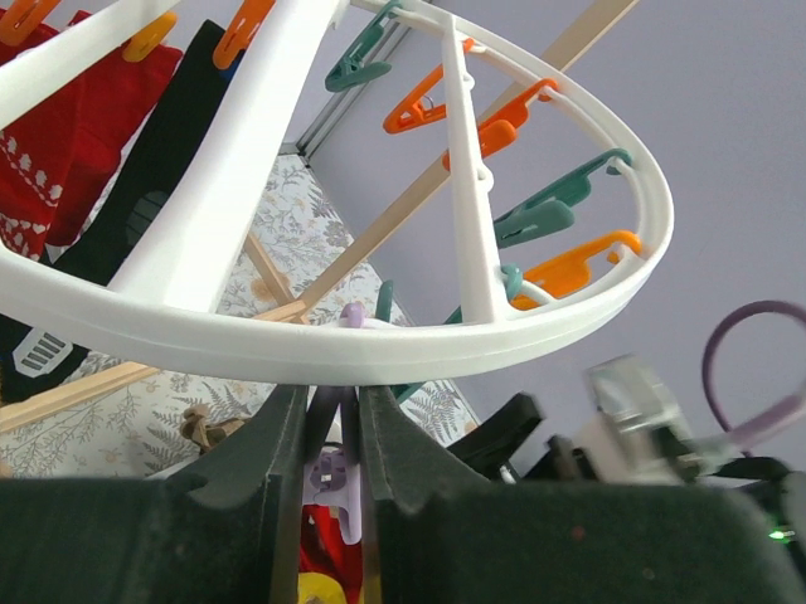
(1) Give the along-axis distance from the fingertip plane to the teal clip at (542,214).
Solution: Projected onto the approach axis, the distance from the fingertips to the teal clip at (542,214) comes to 7.1cm.
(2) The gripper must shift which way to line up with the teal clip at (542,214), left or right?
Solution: In this image, the teal clip at (542,214) sits on the gripper's right.
